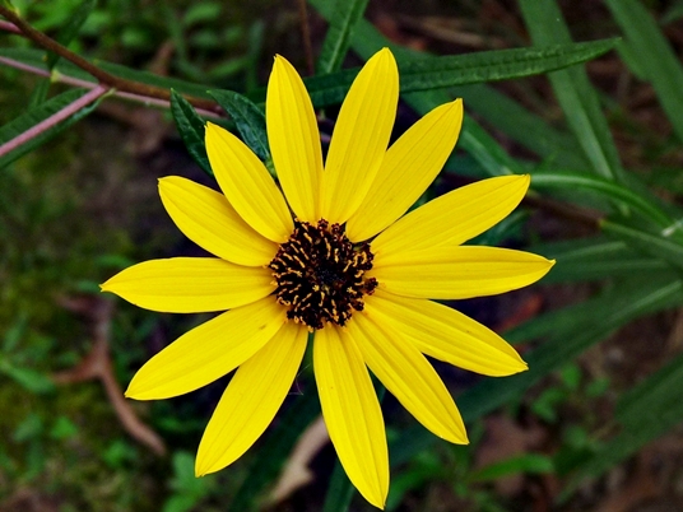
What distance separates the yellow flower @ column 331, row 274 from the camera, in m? 0.159 m.
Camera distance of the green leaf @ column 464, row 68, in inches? 6.2 in or so.
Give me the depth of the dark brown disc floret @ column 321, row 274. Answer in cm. I'd say 15.9 cm.
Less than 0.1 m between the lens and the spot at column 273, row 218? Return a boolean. False
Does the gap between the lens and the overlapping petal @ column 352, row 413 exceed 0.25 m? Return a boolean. False
